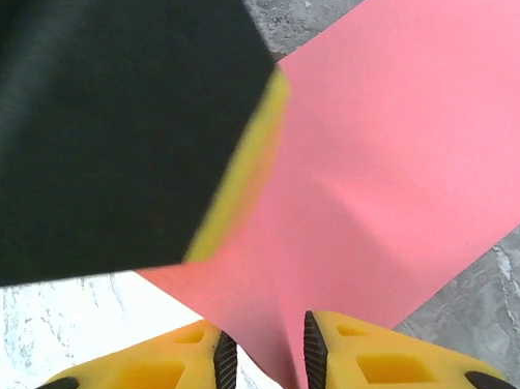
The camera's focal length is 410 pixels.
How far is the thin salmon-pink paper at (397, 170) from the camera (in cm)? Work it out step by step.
True size ≈ 9.6 cm
Opposite edges: (298, 49), (471, 261)
Apparent size = √((471 - 298)² + (261 - 49)²) = 274 px
Depth = focal length · true size / apparent size = 410 · 9.6 / 274 = 14.4 cm
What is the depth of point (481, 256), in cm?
13.0
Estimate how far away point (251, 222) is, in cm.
14.3
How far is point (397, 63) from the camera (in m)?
0.15
